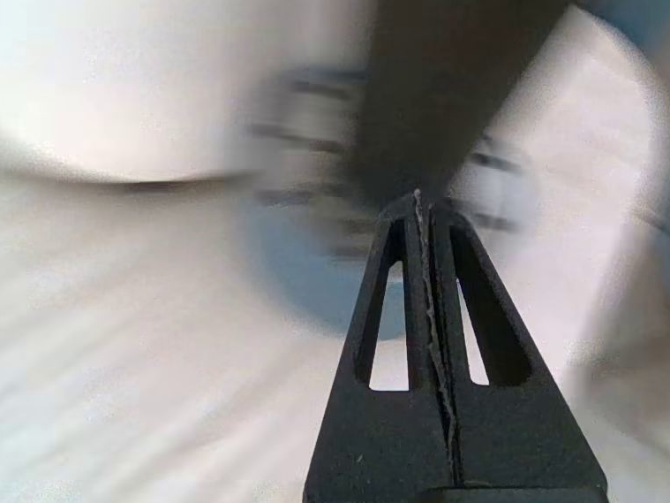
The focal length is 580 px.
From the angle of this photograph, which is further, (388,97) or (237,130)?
(237,130)

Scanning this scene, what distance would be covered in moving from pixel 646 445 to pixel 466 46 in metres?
1.16

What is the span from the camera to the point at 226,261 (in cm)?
26.3

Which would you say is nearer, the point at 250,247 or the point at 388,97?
the point at 388,97

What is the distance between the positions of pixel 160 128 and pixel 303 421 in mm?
131

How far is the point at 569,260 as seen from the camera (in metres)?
0.30

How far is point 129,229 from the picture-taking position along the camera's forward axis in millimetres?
264

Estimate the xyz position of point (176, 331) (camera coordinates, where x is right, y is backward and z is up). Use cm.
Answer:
(-6.5, -24.2, -3.3)

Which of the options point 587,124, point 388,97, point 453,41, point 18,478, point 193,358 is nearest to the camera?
point 453,41

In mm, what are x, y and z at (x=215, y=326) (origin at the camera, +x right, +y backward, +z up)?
(-50, -246, -31)

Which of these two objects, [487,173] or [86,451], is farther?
[487,173]

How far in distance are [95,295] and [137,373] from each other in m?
0.04

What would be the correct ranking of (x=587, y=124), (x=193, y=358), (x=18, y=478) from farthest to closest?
(x=587, y=124) → (x=193, y=358) → (x=18, y=478)

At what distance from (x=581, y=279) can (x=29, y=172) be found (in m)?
0.28

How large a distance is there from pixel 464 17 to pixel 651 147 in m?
0.28

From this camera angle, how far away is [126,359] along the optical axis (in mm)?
232

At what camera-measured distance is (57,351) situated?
230 mm

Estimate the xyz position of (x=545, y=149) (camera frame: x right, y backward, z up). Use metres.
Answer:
(0.128, -0.343, 0.062)

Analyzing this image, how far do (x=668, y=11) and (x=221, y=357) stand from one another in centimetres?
117.0

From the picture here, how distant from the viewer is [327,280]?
0.23 m

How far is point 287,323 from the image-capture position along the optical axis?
25.2 centimetres

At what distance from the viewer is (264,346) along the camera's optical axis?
0.802 ft

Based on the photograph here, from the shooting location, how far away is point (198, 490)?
211 millimetres
